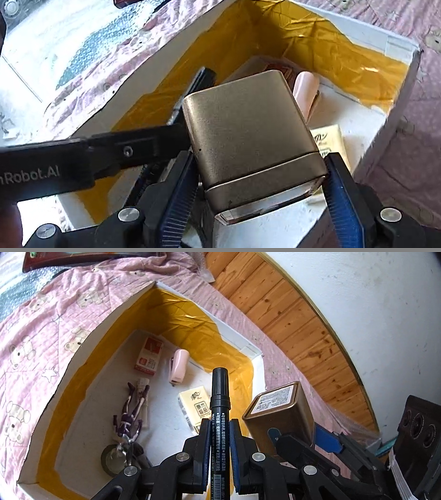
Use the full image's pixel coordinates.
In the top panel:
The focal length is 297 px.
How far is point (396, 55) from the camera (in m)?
0.27
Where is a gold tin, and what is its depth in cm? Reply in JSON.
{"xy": [255, 136], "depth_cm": 11.3}
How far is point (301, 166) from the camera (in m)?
0.11
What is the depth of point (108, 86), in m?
0.46
